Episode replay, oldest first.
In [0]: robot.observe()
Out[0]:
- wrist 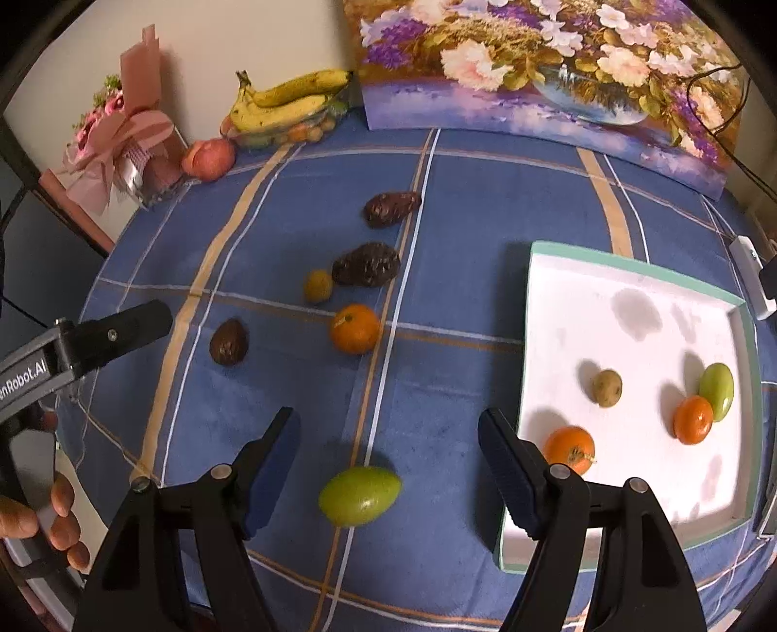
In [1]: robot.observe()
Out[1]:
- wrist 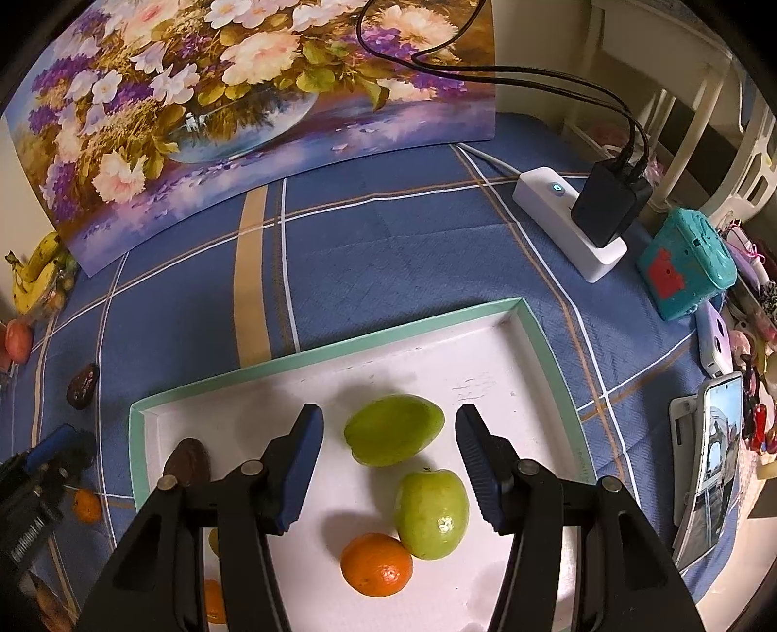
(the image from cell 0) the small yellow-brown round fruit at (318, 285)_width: 2.5 centimeters
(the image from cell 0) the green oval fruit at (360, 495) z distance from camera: 15.6 centimeters
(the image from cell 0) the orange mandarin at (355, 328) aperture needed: 3.6 centimeters
